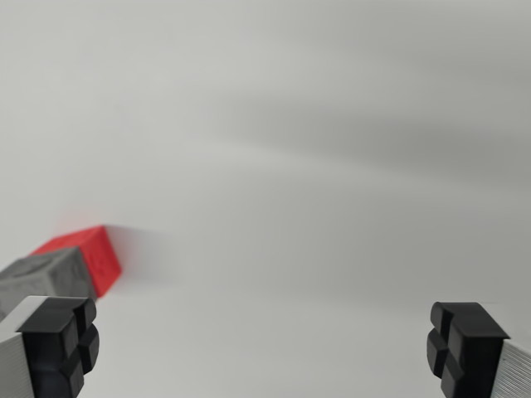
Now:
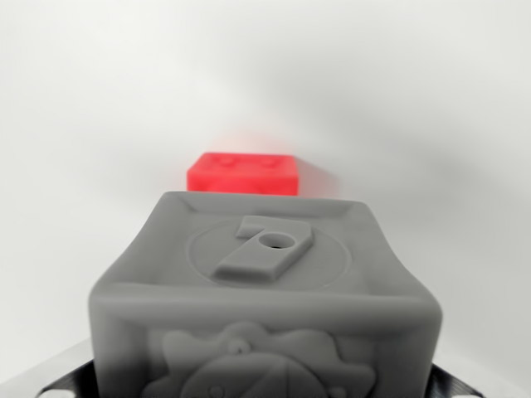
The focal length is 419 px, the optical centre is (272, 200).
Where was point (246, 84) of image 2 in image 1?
[59, 194]
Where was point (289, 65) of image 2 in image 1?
[78, 176]
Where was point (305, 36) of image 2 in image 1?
[80, 158]
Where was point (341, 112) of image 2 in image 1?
[118, 192]
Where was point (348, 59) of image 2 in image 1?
[108, 163]
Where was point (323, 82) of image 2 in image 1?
[101, 179]
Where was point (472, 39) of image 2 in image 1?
[172, 130]
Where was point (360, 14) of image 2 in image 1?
[104, 138]
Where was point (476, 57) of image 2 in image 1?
[179, 139]
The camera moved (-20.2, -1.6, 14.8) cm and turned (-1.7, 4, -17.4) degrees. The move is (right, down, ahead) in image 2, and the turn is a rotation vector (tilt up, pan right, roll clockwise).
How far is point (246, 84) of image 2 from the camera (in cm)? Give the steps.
In image 1: (59, 194)
Lens distortion: small
Without the rotation = (59, 194) rotated by (1.7, -4, 17.4) degrees = (35, 111)
Parallax in x = 35 - 246 = -211 px
Pixels from centre = 35 - 272 = -237 px
Depth = (focal length · move right - pixels from centre · move ahead) / parallax = (419 · (-20.2) - (-237) · 14.8) / (-211) = (-8463.8 - (-3507.6)) / (-211) = -4956.2 / (-211) = 23.5 cm
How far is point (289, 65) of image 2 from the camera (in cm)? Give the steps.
In image 1: (78, 176)
Lens distortion: small
Without the rotation = (78, 176) rotated by (1.7, -4, 17.4) degrees = (60, 99)
Parallax in x = 60 - 289 = -229 px
Pixels from centre = 60 - 272 = -212 px
Depth = (focal length · move right - pixels from centre · move ahead) / parallax = (419 · (-20.2) - (-212) · 14.8) / (-229) = (-8463.8 - (-3137.6)) / (-229) = -5326.2 / (-229) = 23.3 cm
